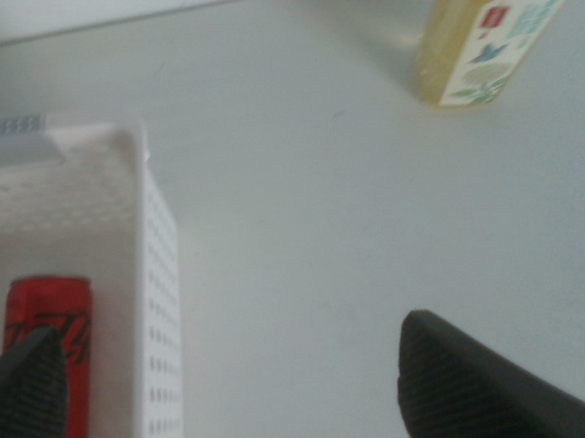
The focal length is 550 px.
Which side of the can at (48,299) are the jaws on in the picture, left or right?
Right
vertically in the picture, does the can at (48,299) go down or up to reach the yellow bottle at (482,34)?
Up
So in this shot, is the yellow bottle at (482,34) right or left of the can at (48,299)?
Right
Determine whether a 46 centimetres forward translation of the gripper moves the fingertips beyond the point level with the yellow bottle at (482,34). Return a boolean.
True
